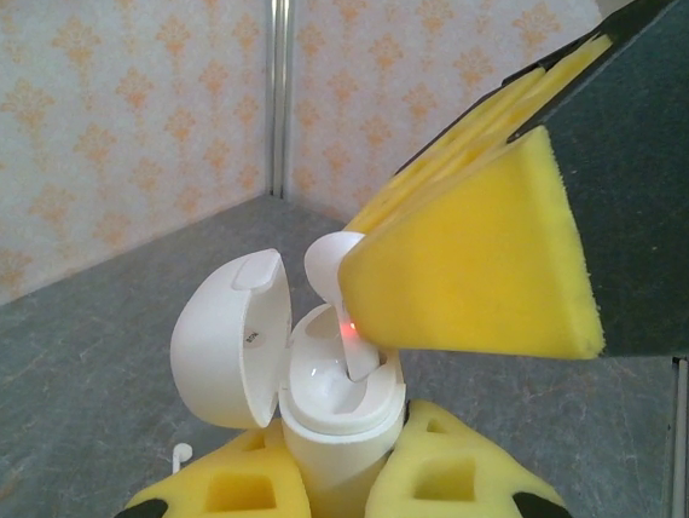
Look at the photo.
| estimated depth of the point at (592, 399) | 0.526 m |
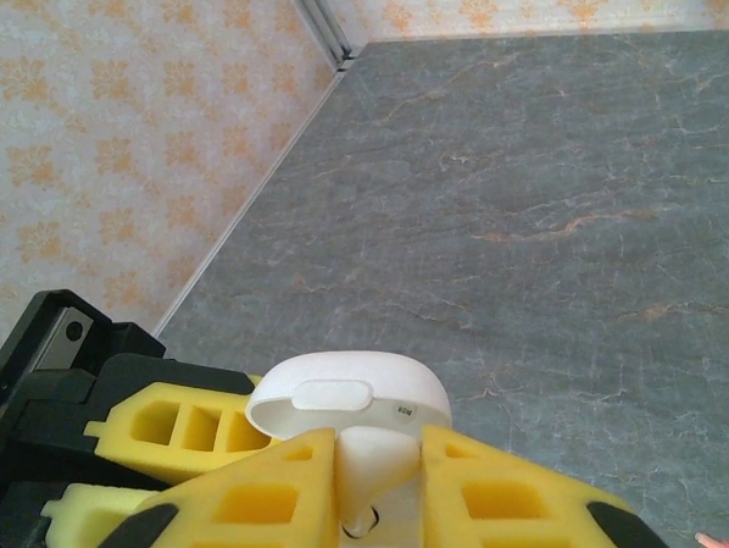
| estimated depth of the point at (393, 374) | 0.098 m |
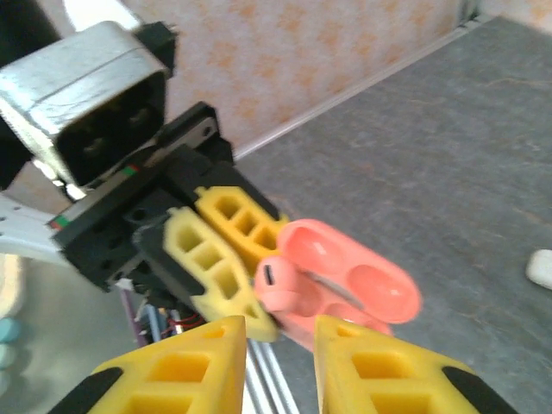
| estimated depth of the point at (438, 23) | 0.754 m |
